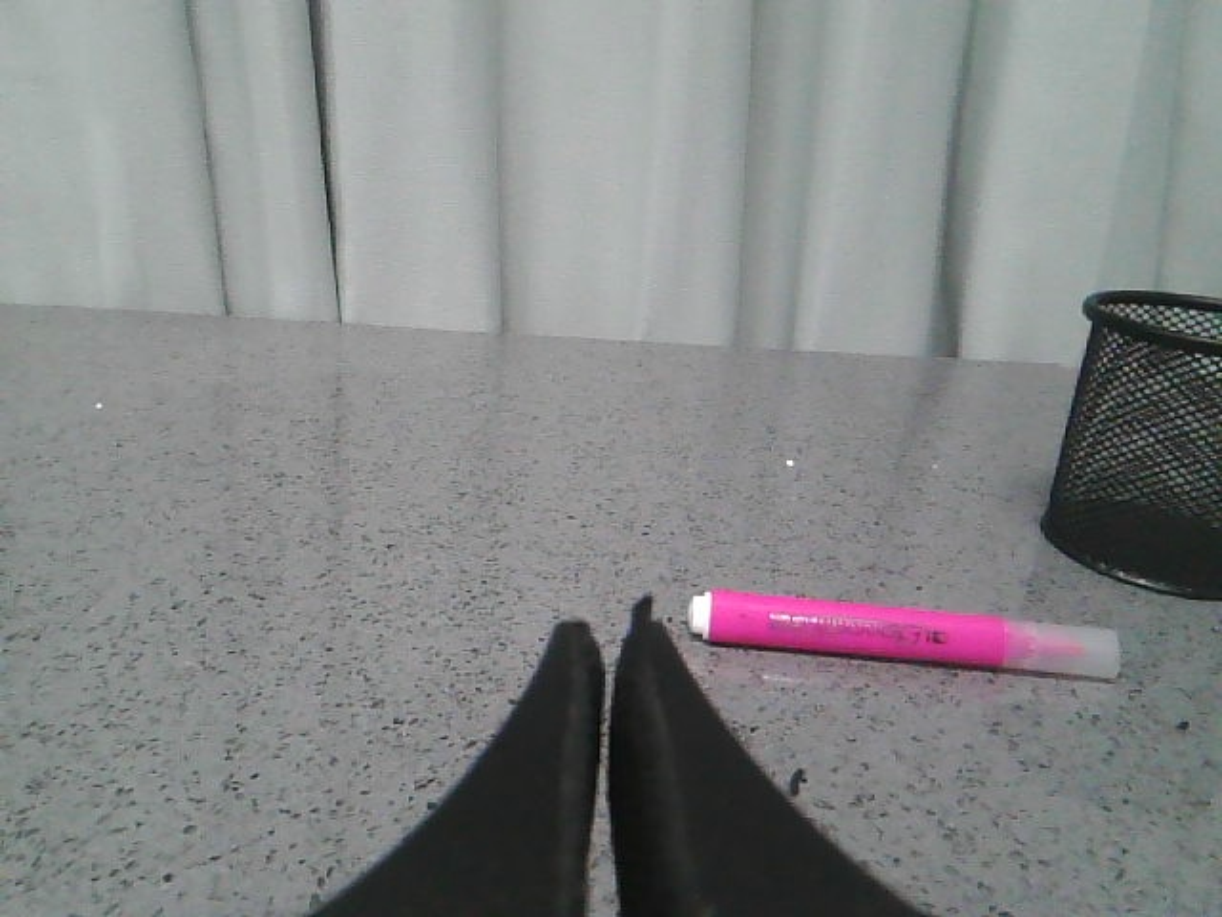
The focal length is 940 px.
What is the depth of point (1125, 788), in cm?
25.1
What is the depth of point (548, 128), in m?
0.609
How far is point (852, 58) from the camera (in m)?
0.573
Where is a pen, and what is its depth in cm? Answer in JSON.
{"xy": [745, 619], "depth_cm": 29.6}
